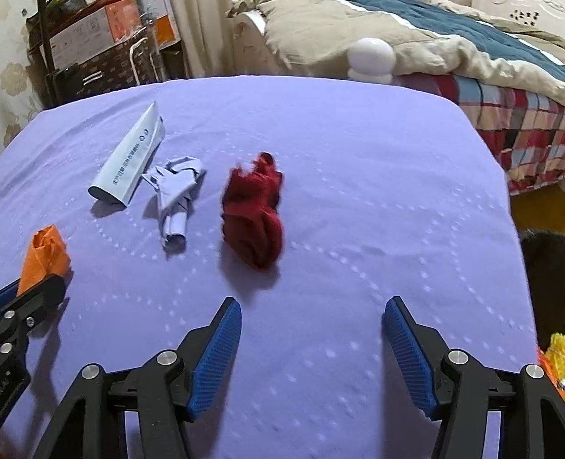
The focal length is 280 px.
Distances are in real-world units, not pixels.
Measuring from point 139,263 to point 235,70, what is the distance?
193.9 cm

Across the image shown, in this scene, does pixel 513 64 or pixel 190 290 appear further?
pixel 513 64

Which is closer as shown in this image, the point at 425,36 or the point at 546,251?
the point at 546,251

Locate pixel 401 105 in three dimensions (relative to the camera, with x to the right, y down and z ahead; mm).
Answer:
(114, -122, 237)

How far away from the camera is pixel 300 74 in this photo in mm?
379

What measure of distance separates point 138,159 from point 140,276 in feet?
0.319

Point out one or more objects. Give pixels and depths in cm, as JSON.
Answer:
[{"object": "purple-covered table", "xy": [358, 158], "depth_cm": 18.6}, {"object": "red wad", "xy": [254, 217], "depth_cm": 11.7}, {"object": "plaid cover", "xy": [513, 118], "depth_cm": 42.9}]

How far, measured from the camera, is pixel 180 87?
0.314 metres

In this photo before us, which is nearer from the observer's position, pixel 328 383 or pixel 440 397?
pixel 440 397

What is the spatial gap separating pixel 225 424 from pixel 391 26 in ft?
1.745

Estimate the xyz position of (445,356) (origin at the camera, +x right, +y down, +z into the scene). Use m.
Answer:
(0.048, 0.039, 0.067)

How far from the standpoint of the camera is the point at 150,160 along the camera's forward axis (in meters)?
0.212

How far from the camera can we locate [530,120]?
445 millimetres

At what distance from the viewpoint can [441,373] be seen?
0.211ft

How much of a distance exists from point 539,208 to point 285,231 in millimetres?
1437

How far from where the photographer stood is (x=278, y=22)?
0.487 m

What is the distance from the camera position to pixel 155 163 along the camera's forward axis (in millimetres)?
208

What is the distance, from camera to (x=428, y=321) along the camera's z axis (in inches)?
4.28
